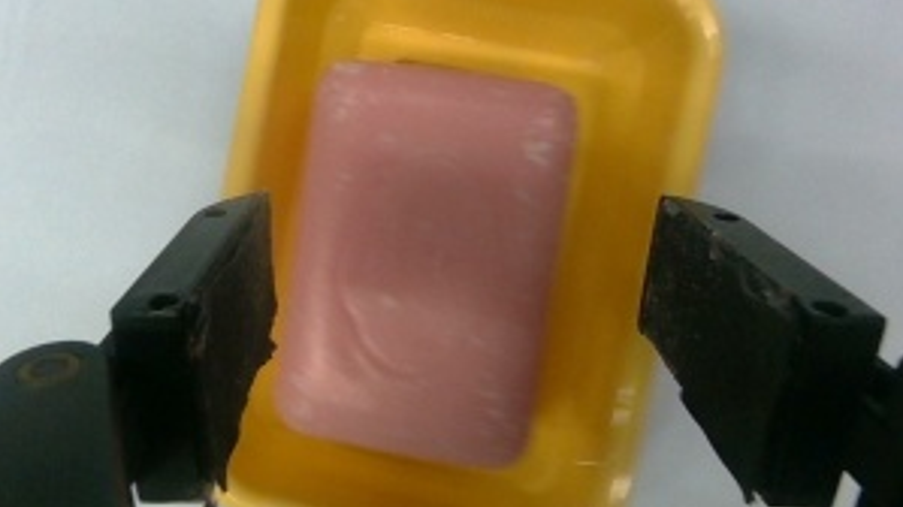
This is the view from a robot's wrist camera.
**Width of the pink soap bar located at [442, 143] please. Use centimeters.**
It measures about 5.0 centimeters.

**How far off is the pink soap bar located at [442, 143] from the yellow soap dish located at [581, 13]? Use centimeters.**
Just about 4.6 centimeters.

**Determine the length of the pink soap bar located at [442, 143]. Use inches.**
I'd guess 3.0 inches.

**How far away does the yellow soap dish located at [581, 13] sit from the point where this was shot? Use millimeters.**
Maybe 141 millimeters.

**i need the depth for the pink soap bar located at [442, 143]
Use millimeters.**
125 millimeters, roughly.

